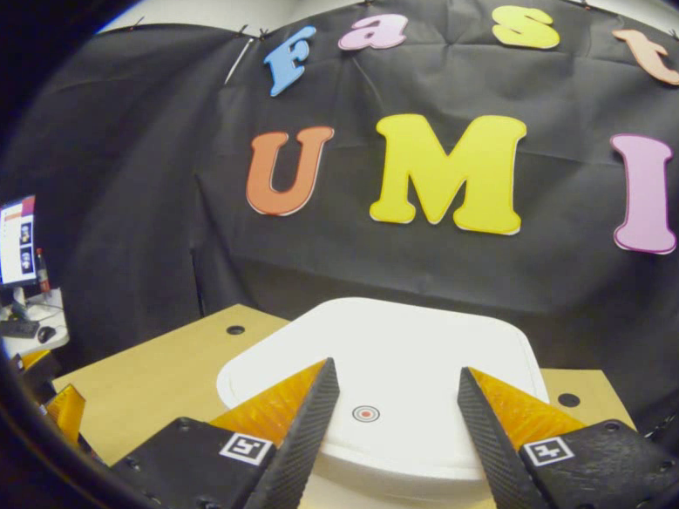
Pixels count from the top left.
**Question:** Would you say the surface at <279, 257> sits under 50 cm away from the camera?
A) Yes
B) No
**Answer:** B

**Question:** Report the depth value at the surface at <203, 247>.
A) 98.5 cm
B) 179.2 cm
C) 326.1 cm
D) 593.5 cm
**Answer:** A

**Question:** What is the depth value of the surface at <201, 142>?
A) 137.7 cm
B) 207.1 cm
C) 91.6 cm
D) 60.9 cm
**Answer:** C

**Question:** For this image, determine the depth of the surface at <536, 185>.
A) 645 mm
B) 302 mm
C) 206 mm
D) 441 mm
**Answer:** D

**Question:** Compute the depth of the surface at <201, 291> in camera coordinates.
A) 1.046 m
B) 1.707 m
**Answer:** A

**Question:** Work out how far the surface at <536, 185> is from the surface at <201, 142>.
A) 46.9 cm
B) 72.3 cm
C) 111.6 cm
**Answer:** C

